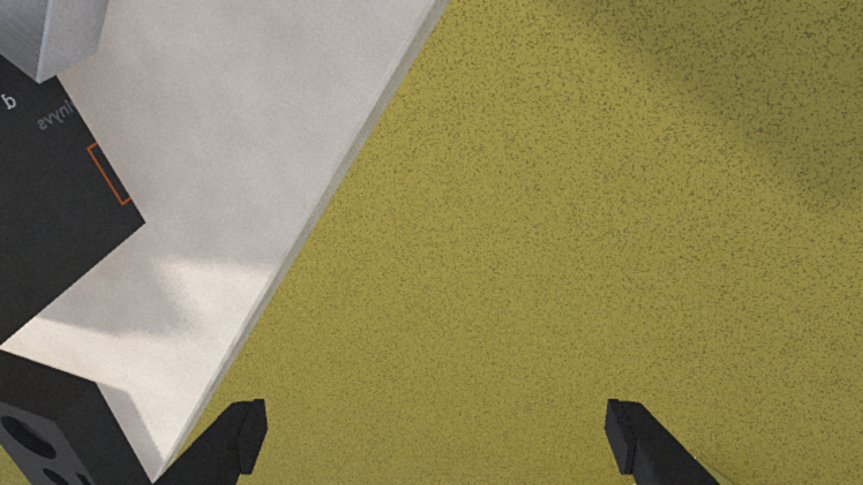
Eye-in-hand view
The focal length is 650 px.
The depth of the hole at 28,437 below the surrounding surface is 0.3 inches.
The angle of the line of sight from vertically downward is 44°.
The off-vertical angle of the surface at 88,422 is 0°.
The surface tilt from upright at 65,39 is 0°.
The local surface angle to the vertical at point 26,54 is 90°.
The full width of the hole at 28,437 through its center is 1.6 inches.
